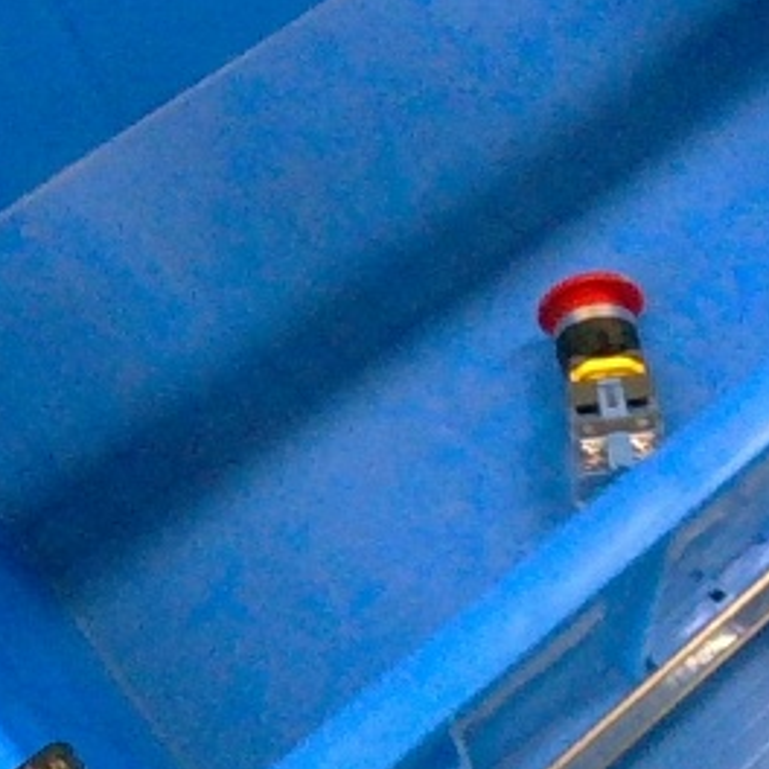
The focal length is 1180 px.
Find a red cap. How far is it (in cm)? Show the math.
Position in the image: (589, 289)
Edges: (536, 310), (638, 286)
Size in the image = sqrt((638 - 536)^2 + (310 - 286)^2) = 105 px
Physical size: about 3.7 cm
Distance = focal length * physical size / size in the image = 1180 * 3.7 / 105 = 41.6 cm
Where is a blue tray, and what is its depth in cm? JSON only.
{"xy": [161, 193], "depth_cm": 47.3}
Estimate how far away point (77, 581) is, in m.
0.409
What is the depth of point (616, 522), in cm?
22.4
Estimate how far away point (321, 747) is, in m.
0.205
